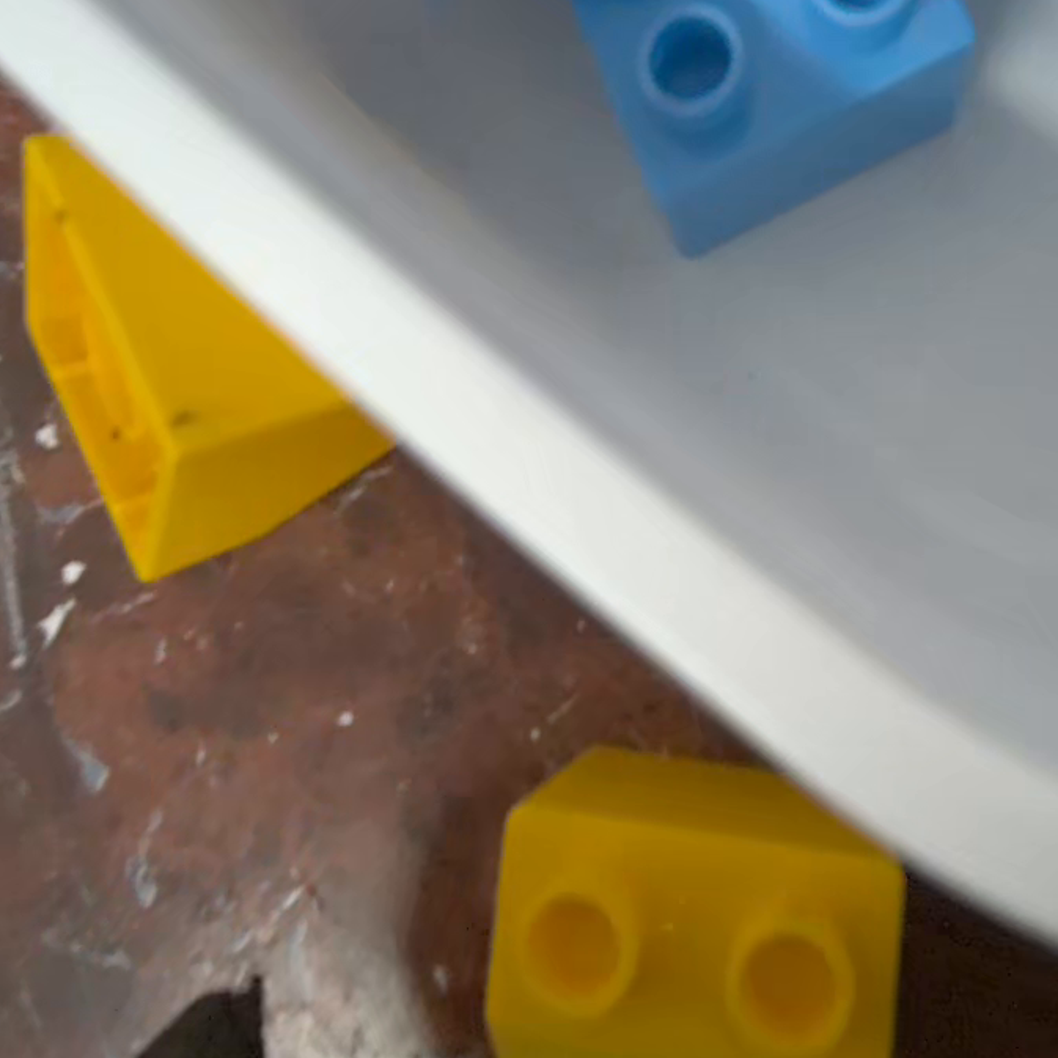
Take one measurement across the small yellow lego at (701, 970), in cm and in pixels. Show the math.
Real size: about 3.1 cm
Endpoints: (495, 937), (894, 1001)
Size in the image = sqrt((894 - 495)^2 + (1001 - 937)^2) = 404 px
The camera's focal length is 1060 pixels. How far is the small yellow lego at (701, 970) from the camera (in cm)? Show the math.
Depth = focal length * real size / size in the image = 1060 * 3.1 / 404 = 8.1 cm
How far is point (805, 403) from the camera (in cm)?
10.7
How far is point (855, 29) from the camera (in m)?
0.09
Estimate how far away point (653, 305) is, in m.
0.11
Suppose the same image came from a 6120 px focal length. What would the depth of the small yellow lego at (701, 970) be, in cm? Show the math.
Depth = focal length * real size / size in the image = 6120 * 3.1 / 404 = 47.0 cm
